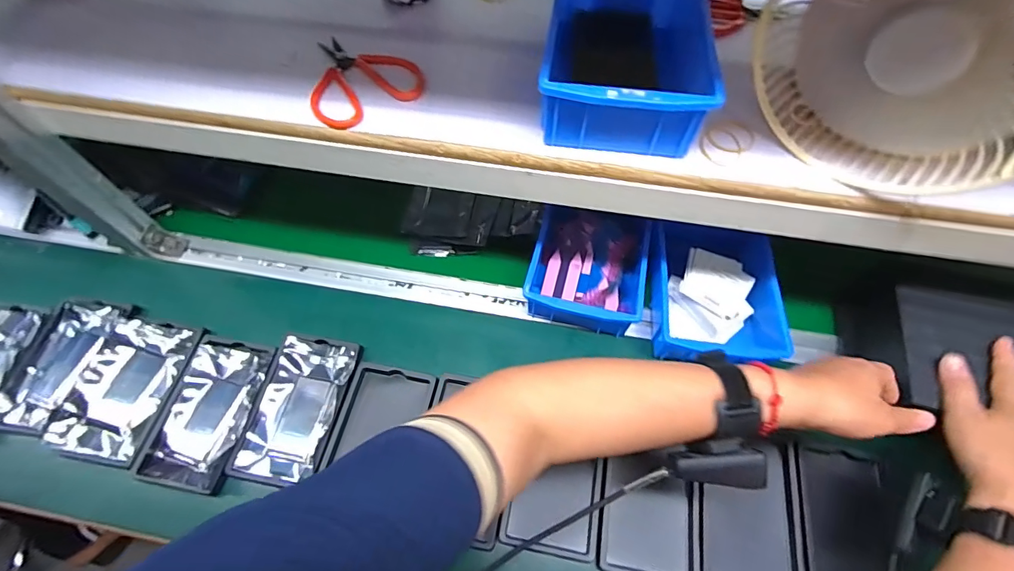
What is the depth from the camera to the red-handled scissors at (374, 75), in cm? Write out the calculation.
Opposite edges: (313, 86), (425, 86)
Real size across the line of sight ~ 10.5 cm
Size in pixels = 425 - 313 = 112 px
Focal length ~ 450 px
Distance from the camera = focal length * real size / size in pixels = 450 * 10.5 / 112 = 42.2 cm
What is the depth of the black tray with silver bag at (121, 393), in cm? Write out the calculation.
Opposite edges: (156, 322), (81, 459)
Real size across the line of sight ~ 17.3 cm
Size in pixels = sqrt((156 - 81)**2 + (459 - 322)**2) = 156 px
Distance from the camera = focal length * real size / size in pixels = 450 * 17.3 / 156 = 49.9 cm
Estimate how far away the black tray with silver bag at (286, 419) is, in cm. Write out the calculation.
Opposite edges: (329, 339), (267, 484)
Real size across the line of sight ~ 17.2 cm
Size in pixels = sqrt((329 - 267)**2 + (484 - 339)**2) = 158 px
Distance from the camera = focal length * real size / size in pixels = 450 * 17.2 / 158 = 49.0 cm
